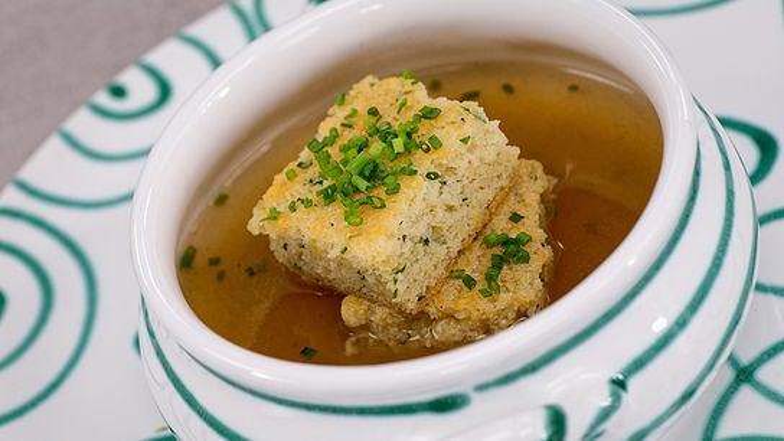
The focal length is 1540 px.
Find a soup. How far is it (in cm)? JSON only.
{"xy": [529, 114], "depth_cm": 31.2}
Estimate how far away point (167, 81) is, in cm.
35.0
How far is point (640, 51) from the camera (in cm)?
26.7
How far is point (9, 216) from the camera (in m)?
0.329
